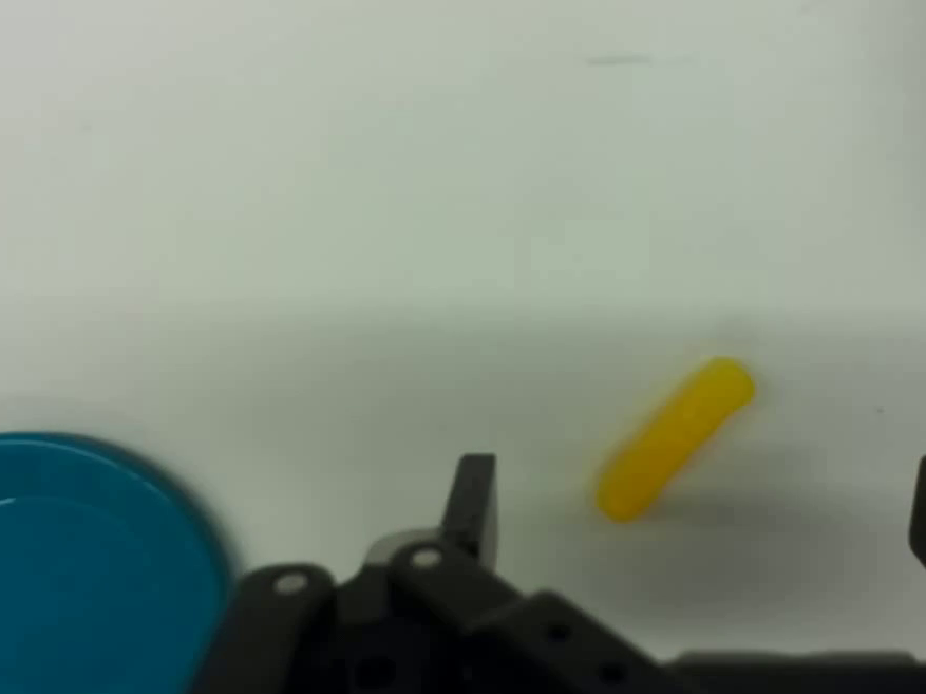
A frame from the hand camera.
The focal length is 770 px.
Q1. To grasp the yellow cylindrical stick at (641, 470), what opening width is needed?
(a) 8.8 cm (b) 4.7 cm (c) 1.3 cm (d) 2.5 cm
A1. c

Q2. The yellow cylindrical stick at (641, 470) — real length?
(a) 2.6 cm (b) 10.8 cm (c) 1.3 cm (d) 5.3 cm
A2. d

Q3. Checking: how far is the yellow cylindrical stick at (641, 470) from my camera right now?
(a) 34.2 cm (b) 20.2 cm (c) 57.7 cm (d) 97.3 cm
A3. b

